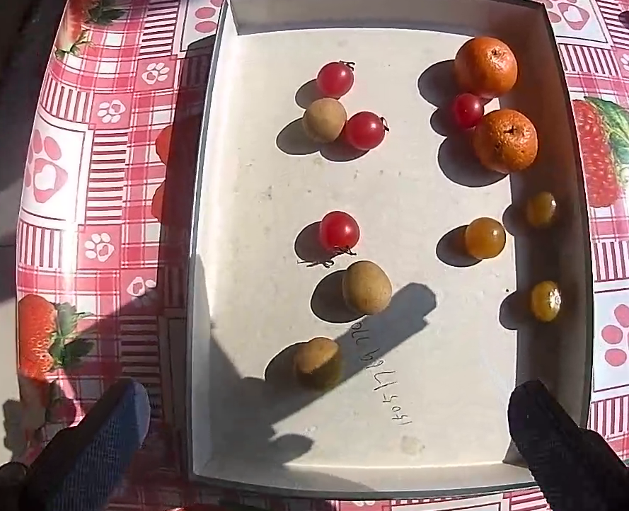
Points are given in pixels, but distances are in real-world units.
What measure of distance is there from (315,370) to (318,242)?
73 mm

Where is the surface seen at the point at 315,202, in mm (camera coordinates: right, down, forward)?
(0, -30, 251)

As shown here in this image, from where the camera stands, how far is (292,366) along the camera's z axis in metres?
0.238

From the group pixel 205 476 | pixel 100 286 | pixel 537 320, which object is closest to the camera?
pixel 205 476

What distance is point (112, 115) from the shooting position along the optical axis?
0.269 m

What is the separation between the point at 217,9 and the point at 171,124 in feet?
0.325

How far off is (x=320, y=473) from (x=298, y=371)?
2.54 inches

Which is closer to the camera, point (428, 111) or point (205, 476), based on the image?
point (205, 476)

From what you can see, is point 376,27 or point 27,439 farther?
point 376,27

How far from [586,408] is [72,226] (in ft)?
1.051

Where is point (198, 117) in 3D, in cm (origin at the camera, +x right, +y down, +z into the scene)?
(-7.7, -9.1, 27.1)

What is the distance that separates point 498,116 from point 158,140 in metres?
0.212

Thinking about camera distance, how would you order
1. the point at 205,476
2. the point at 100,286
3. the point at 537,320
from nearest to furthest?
1. the point at 205,476
2. the point at 537,320
3. the point at 100,286

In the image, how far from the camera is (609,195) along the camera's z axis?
23.7 cm

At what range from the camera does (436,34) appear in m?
0.262

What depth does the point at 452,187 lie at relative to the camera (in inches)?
9.63

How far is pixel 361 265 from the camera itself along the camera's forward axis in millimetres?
224

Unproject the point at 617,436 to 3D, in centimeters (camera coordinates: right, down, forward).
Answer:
(19.4, 11.7, 21.3)

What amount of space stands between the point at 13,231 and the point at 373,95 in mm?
1000

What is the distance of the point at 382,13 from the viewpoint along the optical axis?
0.259m

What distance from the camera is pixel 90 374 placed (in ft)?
0.791

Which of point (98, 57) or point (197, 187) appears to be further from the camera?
point (98, 57)

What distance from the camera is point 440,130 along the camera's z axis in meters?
0.250
